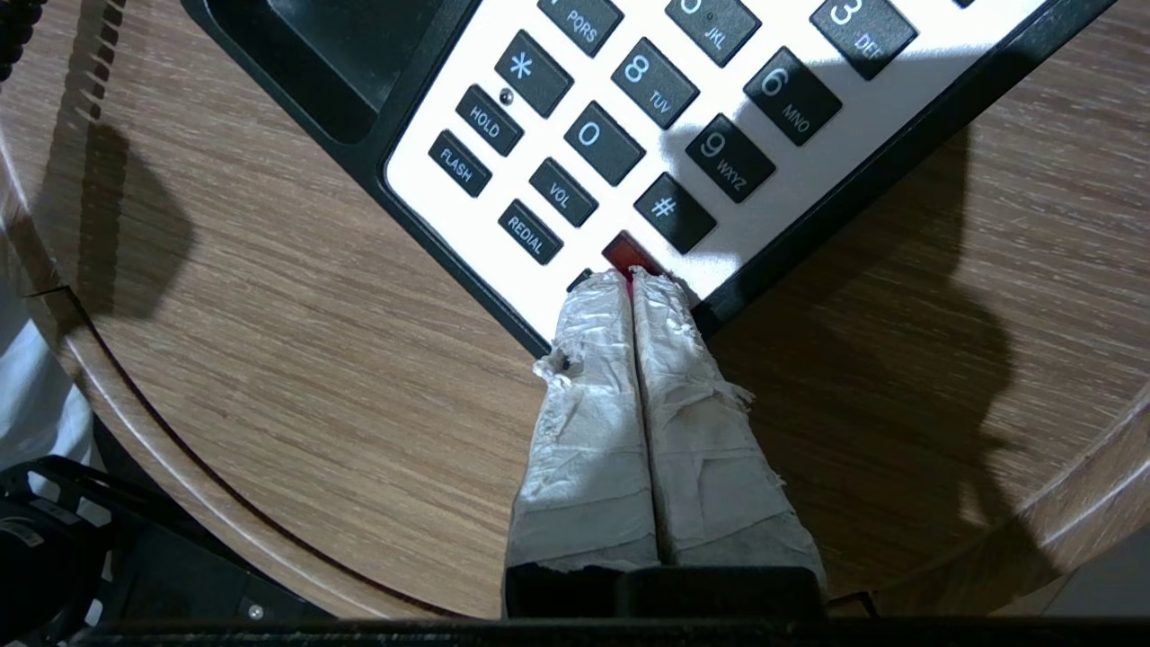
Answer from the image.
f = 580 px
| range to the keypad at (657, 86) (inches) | 4.2 |
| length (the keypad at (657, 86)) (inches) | 0.6 |
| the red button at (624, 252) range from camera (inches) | 4.7 |
